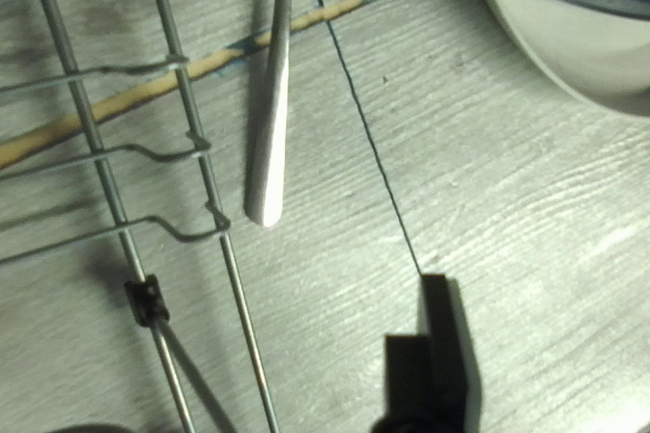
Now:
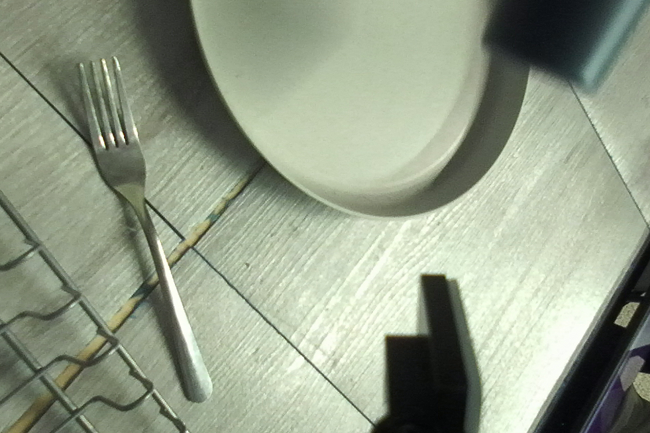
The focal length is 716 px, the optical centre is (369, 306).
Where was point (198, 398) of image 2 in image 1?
[259, 218]
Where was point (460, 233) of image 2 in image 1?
[647, 172]
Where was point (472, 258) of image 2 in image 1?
[645, 210]
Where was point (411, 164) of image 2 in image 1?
[630, 55]
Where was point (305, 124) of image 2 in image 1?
out of view
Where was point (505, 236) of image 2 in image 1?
out of view
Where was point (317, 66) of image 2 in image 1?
out of view
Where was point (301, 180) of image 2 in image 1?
out of view
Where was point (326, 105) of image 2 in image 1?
out of view
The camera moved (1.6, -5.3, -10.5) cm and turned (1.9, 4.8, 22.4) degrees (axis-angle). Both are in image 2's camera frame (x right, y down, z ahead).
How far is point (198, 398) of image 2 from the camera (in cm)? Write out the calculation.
Same point in image 1: (259, 218)
Lens distortion: small
Without the rotation = (259, 218) rotated by (-1.9, -4.8, -22.4) degrees = (177, 301)
Disparity in y = 301 - 398 = -97 px
Pixels from centre = 301 - 306 = -5 px
Depth = (focal length * move down - pixels from centre * move ahead) / disparity = (716 * (-5.3) - (-5) * (-10.5)) / (-97) = (-3794.8 - 52.5) / (-97) = -3847.3 / (-97) = 39.7 cm
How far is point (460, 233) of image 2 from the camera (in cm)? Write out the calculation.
Same point in image 1: (647, 172)
Lens distortion: small
Without the rotation = (647, 172) rotated by (-1.9, -4.8, -22.4) degrees = (515, 118)
Disparity in y = 118 - 233 = -115 px
Pixels from centre = 118 - 306 = -188 px
Depth = (focal length * move down - pixels from centre * move ahead) / disparity = (716 * (-5.3) - (-188) * (-10.5)) / (-115) = (-3794.8 - 1974) / (-115) = -5768.8 / (-115) = 50.2 cm
